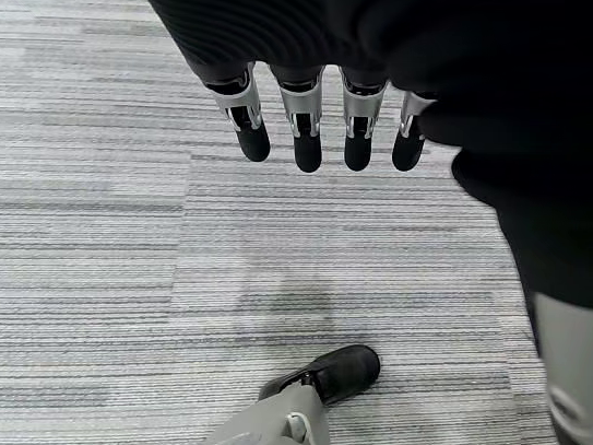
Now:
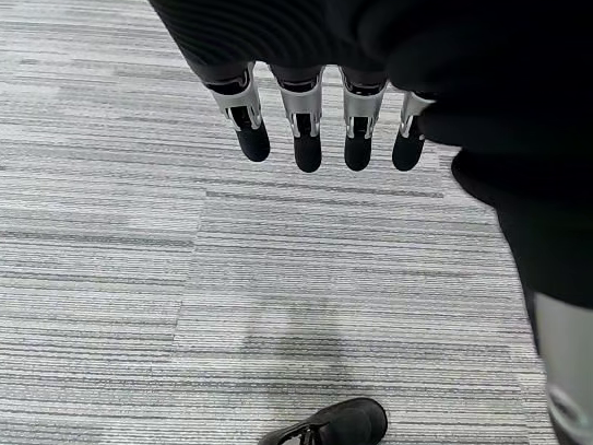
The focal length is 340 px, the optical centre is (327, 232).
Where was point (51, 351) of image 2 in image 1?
[49, 318]
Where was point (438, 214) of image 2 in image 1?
[425, 171]
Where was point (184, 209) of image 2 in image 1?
[169, 173]
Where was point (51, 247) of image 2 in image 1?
[36, 217]
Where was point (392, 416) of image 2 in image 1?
[384, 359]
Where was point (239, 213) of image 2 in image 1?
[227, 176]
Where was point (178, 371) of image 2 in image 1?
[178, 330]
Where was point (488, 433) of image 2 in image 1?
[472, 370]
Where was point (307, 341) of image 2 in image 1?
[302, 297]
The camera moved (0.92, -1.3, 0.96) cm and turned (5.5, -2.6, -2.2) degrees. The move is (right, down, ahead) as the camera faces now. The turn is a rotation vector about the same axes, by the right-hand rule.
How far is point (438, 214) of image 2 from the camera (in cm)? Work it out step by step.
Same point in image 1: (425, 171)
Lens distortion: small
Without the rotation = (425, 171) rotated by (-5.5, 2.6, 2.2) degrees = (442, 208)
Parallax in y = 208 - 214 = -6 px, too small to triangulate
Depth: about 63.8 cm
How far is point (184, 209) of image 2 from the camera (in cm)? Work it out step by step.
Same point in image 1: (169, 173)
Lens distortion: small
Without the rotation = (169, 173) rotated by (-5.5, 2.6, 2.2) degrees = (191, 201)
Parallax in y = 201 - 209 = -8 px, too small to triangulate
Depth: about 60.2 cm
